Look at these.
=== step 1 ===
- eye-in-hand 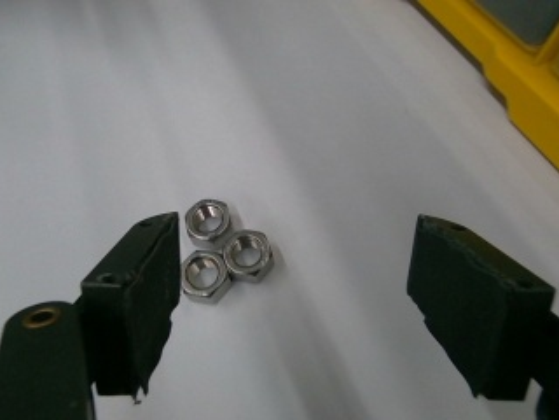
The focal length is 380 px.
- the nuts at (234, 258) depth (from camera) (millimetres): 172
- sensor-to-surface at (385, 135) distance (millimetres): 211
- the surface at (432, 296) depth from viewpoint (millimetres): 94
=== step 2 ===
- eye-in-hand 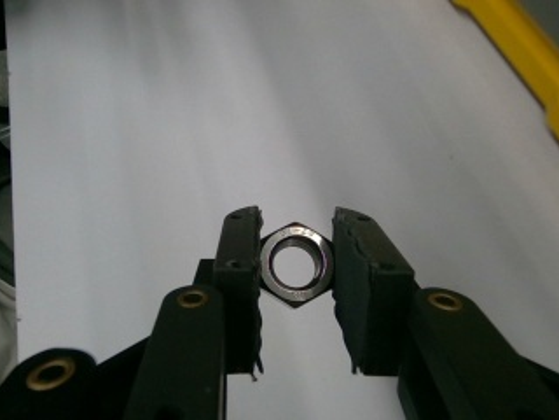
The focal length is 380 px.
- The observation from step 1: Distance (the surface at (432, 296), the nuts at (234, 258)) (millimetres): 97
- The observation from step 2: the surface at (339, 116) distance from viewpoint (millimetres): 227
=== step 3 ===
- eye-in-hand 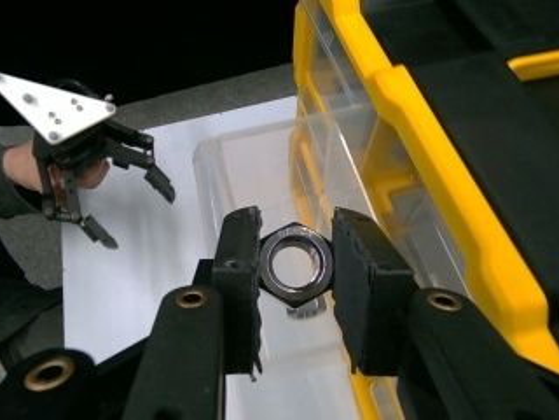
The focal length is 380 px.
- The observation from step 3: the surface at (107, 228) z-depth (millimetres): 495
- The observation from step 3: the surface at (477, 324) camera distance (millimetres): 64
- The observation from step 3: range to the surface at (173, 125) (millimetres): 584
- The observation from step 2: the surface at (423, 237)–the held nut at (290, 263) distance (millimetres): 67
